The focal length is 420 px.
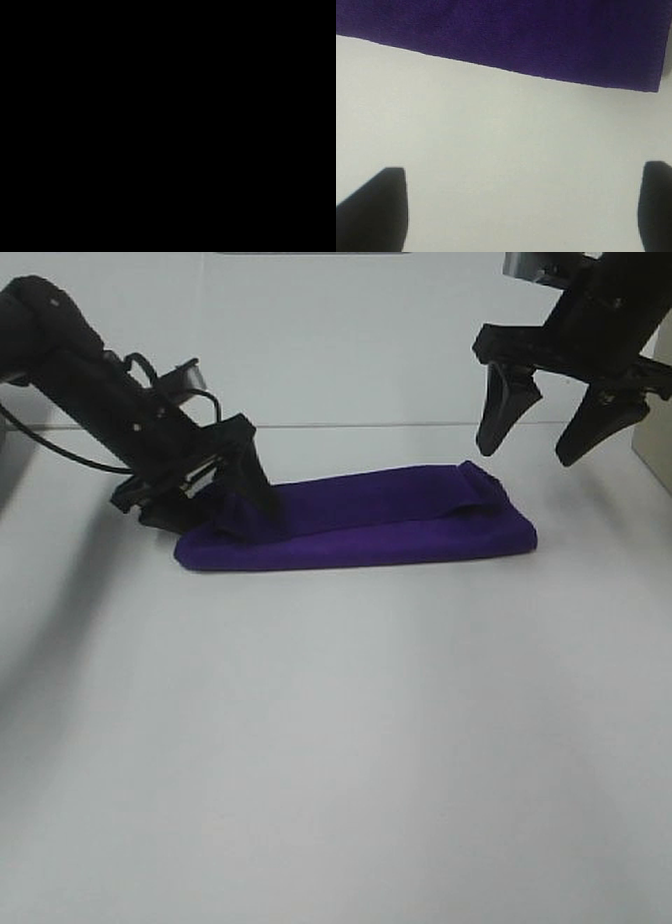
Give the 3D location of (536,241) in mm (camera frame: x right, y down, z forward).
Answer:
(21, 74, 279)

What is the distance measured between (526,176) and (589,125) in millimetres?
52

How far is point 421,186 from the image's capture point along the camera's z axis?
11.58 inches

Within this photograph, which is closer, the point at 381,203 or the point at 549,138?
the point at 381,203

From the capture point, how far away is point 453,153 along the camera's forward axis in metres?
0.278

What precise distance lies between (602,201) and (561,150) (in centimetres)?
3.9

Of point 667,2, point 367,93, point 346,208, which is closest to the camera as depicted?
point 346,208

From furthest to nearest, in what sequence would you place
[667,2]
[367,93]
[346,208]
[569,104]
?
[367,93]
[569,104]
[667,2]
[346,208]

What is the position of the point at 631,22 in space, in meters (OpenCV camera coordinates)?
(0.067, -0.054, 0.215)

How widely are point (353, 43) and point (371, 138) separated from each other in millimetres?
65

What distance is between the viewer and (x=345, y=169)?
0.310 meters

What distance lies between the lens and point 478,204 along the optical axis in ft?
0.933

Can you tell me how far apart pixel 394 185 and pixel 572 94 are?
0.151 metres

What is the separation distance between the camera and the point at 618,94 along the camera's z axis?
0.764 ft

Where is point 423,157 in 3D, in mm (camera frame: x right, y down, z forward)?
(-54, 21, 287)

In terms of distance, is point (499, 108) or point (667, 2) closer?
point (667, 2)

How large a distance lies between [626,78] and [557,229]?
10.7cm

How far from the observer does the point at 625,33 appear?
0.217 m

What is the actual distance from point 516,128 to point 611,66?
0.070 metres

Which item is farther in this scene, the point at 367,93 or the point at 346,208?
the point at 367,93

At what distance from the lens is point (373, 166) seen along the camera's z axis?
0.301 metres

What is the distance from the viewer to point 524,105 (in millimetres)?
252

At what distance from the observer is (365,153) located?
30.0cm
